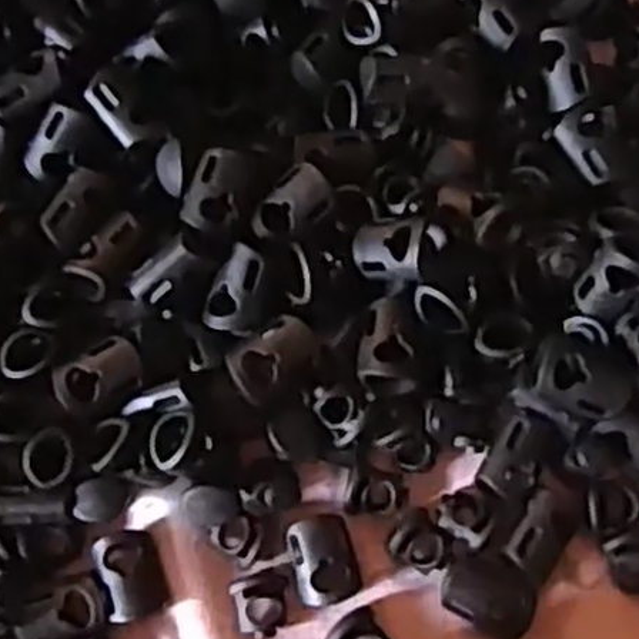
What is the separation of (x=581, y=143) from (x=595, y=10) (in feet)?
0.125

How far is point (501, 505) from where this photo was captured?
0.750 feet

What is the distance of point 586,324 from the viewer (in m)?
0.229

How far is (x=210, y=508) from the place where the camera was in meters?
0.226

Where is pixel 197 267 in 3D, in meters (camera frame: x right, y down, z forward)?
(-0.027, -0.012, 0.222)

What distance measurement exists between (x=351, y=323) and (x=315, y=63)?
6.6cm

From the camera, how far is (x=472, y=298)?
227 millimetres

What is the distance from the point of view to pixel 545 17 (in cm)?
25.5

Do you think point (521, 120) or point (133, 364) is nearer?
point (133, 364)

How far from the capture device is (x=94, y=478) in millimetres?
224

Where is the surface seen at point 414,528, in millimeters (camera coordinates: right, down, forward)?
(21, 47, 228)

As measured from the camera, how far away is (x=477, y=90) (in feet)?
0.809

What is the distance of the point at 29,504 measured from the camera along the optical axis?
0.728 feet

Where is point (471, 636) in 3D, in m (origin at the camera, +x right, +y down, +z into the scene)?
(0.034, 0.072, 0.228)

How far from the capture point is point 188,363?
9.07 inches

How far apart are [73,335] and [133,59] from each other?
0.067 meters

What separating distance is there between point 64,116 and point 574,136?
0.387 ft

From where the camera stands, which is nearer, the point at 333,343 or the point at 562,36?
the point at 333,343

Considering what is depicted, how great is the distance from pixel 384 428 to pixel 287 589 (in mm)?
43

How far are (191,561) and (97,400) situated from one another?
0.142 feet

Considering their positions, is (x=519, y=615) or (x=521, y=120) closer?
(x=519, y=615)
